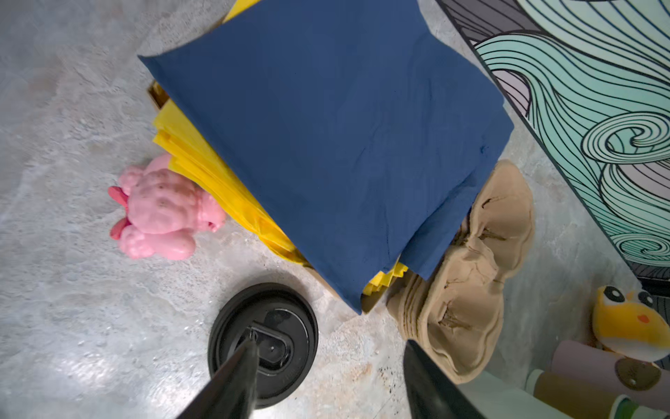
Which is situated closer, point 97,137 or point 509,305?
point 97,137

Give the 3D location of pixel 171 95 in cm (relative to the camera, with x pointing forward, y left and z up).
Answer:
(13.0, 8.8, 6.2)

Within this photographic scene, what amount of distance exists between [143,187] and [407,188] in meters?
0.197

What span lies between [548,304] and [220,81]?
55.6 cm

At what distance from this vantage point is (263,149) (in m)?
0.159

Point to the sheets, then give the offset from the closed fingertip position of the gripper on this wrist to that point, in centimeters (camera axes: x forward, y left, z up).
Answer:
(202,167), offset (3.9, 7.1, 7.6)

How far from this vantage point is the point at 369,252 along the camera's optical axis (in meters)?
0.198

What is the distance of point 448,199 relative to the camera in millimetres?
215

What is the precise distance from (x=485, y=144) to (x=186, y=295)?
294 mm

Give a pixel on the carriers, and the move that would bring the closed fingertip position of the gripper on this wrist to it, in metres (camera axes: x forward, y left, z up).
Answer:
(478, 271), offset (0.142, -0.150, -0.002)

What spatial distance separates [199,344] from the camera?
0.189 m

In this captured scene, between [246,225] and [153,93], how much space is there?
0.091 metres

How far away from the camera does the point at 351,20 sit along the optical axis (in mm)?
182

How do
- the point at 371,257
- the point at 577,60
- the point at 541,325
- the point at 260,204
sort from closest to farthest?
1. the point at 260,204
2. the point at 371,257
3. the point at 577,60
4. the point at 541,325

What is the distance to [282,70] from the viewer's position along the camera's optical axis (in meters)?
0.163

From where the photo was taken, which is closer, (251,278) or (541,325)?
(251,278)

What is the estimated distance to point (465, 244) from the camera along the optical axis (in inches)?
8.87

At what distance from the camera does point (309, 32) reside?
0.168 meters

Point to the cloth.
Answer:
[326, 145]

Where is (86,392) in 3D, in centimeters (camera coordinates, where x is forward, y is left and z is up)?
(16.1, 16.8, -11.3)
